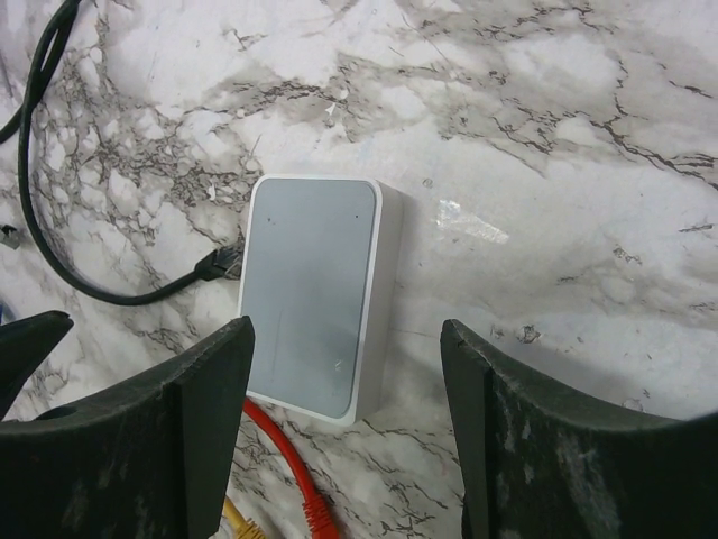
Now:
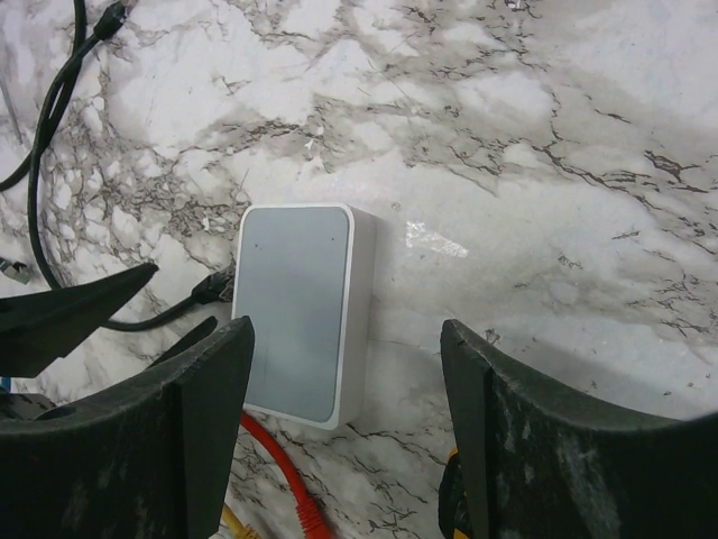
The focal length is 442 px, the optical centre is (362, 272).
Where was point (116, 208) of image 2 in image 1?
[113, 171]
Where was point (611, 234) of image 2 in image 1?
[679, 226]
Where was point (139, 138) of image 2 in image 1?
[140, 96]
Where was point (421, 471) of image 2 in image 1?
[442, 474]
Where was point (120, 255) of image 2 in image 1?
[117, 223]
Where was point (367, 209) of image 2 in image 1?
[394, 184]
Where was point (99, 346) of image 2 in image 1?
[93, 319]
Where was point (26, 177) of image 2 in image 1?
[16, 134]
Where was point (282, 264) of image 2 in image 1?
[297, 242]
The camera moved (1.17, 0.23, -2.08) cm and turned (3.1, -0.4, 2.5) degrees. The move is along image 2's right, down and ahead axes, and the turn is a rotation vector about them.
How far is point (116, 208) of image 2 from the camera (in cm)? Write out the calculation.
Match in image 1: (113, 171)
Lens distortion: small
With the camera's turn undone = (113, 171) rotated by (-3.1, 0.4, -2.5) degrees = (116, 207)
Shift in y = 207 - 208 = -1 px, too small to triangulate
Estimated depth ≈ 32.1 cm
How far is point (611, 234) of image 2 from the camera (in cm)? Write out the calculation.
Match in image 1: (679, 226)
Lens distortion: small
With the camera's turn undone = (679, 226) rotated by (-3.1, 0.4, -2.5) degrees = (680, 236)
Shift in x = 680 - 611 = 69 px
Pixels from centre = 680 - 362 = 318 px
Depth = (focal length · move right - pixels from centre · move ahead) / shift = (442 · 1.17 - 318 · (-2.08)) / 69 = (517.14 - (-661.44)) / 69 = 1178.58 / 69 = 17.1 cm
